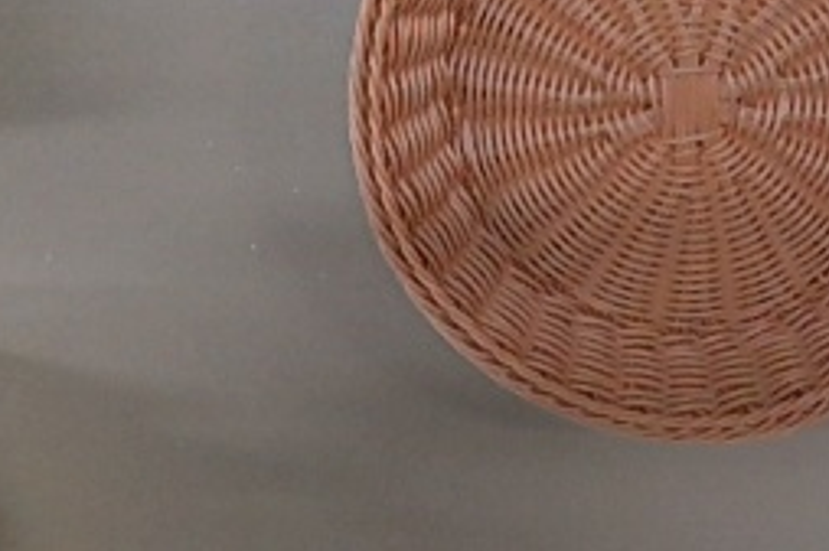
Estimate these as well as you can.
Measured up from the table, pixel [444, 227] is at 3cm.
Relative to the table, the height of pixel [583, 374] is 4cm.
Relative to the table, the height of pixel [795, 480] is 0cm.
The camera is 58cm above the table.
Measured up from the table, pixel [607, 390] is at 4cm.
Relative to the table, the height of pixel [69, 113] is 0cm.
